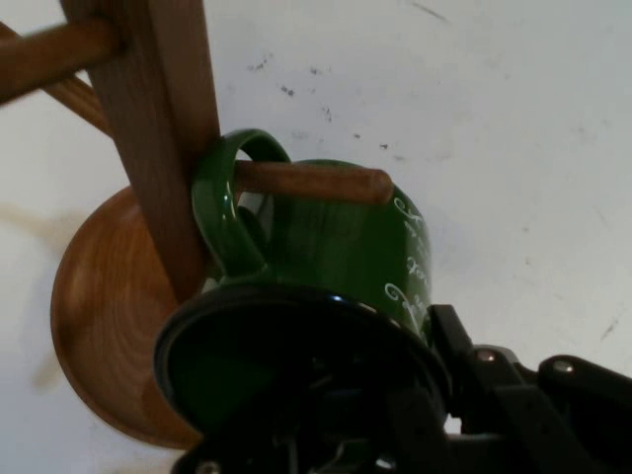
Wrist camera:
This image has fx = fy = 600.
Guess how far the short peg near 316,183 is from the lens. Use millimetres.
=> roughly 158 millimetres
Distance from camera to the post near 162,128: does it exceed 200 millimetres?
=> nope
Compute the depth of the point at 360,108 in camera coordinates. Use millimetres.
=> roughly 385 millimetres
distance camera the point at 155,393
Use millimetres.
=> roughly 279 millimetres
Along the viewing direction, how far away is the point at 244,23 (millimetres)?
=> roughly 409 millimetres
